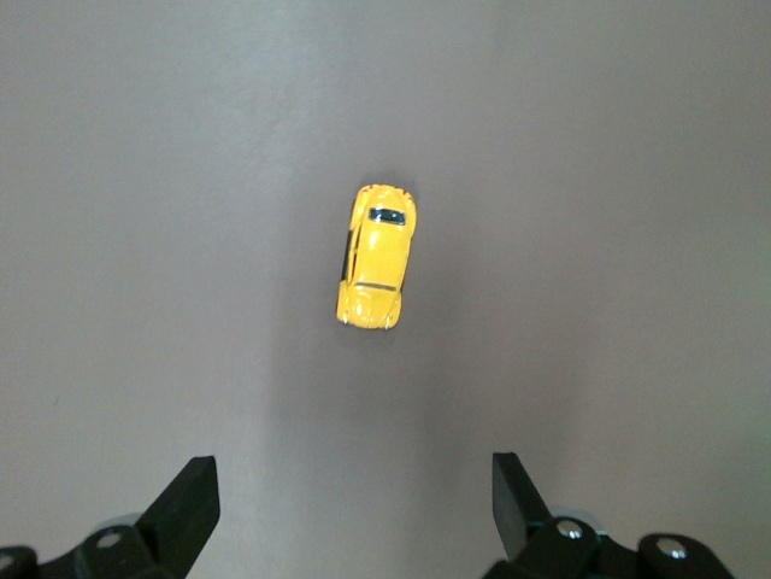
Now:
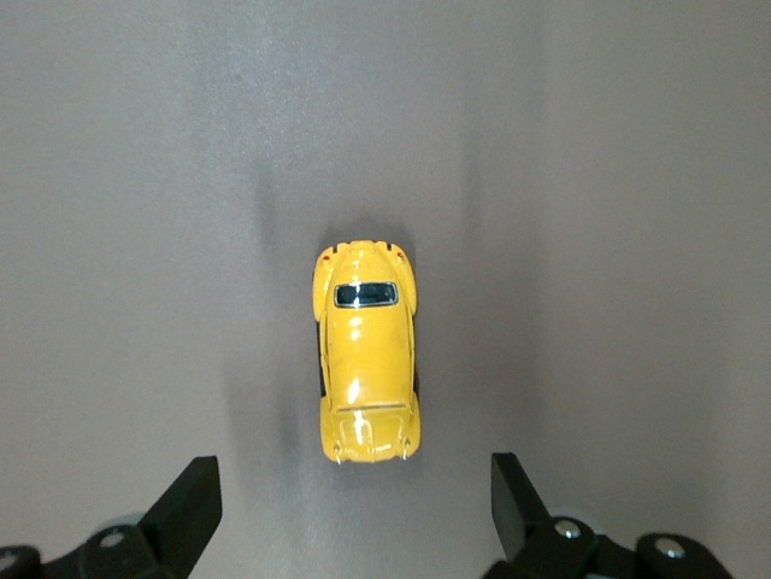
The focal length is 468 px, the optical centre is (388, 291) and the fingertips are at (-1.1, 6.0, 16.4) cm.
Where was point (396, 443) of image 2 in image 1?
[383, 318]
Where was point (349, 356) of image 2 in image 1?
[370, 250]
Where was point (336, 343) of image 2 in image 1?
[364, 241]
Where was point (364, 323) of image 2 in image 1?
[382, 232]
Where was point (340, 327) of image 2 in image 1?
[368, 232]
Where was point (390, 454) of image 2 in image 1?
[377, 325]
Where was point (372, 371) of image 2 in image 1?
[381, 262]
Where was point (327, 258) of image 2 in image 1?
[365, 191]
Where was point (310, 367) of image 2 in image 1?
[336, 261]
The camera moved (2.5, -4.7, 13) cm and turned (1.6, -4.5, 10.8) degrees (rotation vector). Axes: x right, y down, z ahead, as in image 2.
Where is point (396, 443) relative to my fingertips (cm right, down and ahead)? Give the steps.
Match in image 1: (383, 318)
Lens distortion: small
With the camera's turn undone = (383, 318) rotated by (-1.6, 4.5, -10.8) degrees = (426, 328)
Parallax in y = 328 - 443 = -115 px
Pixels from centre = 328 - 291 = 37 px
Depth = (focal length * move down - pixels from centre * move ahead) / parallax = (468 * (-4.7) - 37 * 13) / (-115) = (-2199.6 - 481) / (-115) = -2680.6 / (-115) = 23.3 cm
Right of the camera = (x - centre x) * depth / focal length = (396 - 388) * 23.3 / 468 = 0.4 cm
Down from the camera = (y - centre y) * depth / focal length = (443 - 291) * 23.3 / 468 = 7.6 cm
Offset = (right, down, depth) - fingertips = (0.4, 7.6, 23.3) - (-1.1, 6.0, 16.4) = (1.5, 1.6, 6.9) cm
Would the fingertips close on that exact spot? no
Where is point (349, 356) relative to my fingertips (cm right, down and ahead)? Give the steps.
Match in image 1: (370, 250)
Lens distortion: small
With the camera's turn undone = (370, 250) rotated by (-1.6, 4.5, -10.8) degrees = (400, 264)
Parallax in y = 264 - 356 = -92 px
Pixels from centre = 264 - 291 = -27 px
Depth = (focal length * move down - pixels from centre * move ahead) / parallax = (468 * (-4.7) - (-27) * 13) / (-92) = (-2199.6 - (-351)) / (-92) = -1848.6 / (-92) = 20.1 cm
Right of the camera = (x - centre x) * depth / focal length = (349 - 388) * 20.1 / 468 = -1.7 cm
Down from the camera = (y - centre y) * depth / focal length = (356 - 291) * 20.1 / 468 = 2.8 cm
Offset = (right, down, depth) - fingertips = (-1.7, 2.8, 20.1) - (-1.1, 6.0, 16.4) = (-0.6, -3.2, 3.7) cm
Would the fingertips close on that exact spot? no
